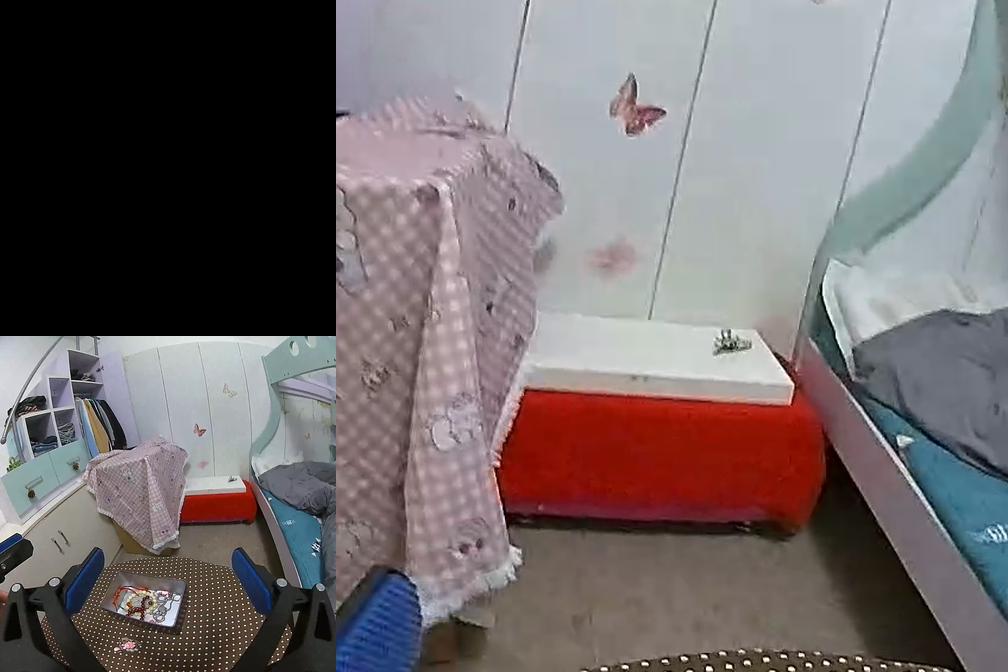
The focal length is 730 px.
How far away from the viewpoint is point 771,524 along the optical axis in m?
1.642

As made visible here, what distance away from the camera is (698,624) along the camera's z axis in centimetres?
136.7

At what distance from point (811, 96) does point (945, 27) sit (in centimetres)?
38.5

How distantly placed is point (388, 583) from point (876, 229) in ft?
5.618

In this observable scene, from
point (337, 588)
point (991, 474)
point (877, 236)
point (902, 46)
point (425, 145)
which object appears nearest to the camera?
point (337, 588)

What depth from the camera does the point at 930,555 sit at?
1121 millimetres

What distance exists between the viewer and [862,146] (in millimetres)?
1654

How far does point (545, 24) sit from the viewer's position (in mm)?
1450

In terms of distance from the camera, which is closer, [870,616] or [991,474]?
[991,474]

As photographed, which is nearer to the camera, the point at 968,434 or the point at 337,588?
the point at 337,588

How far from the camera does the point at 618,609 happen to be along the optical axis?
1.367 m

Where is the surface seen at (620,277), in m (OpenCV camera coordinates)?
(-0.119, -0.136, 1.704)

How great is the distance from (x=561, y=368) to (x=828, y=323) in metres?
0.622

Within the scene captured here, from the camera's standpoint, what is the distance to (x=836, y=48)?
1.554 meters

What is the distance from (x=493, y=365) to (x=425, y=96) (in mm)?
632

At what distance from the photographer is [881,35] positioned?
1.552m

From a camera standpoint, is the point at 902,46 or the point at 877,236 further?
the point at 877,236

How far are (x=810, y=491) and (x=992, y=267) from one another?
78.9cm

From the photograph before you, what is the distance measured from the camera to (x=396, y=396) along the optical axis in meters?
0.911

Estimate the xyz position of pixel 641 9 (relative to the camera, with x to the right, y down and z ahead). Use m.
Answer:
(-0.073, -0.701, 1.468)

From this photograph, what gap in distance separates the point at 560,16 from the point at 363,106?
455 millimetres

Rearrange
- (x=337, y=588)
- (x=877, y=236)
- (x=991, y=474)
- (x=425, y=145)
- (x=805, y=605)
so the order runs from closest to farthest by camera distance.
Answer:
(x=337, y=588) → (x=425, y=145) → (x=991, y=474) → (x=805, y=605) → (x=877, y=236)

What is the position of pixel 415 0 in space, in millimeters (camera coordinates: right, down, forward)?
(-550, -710, 1377)
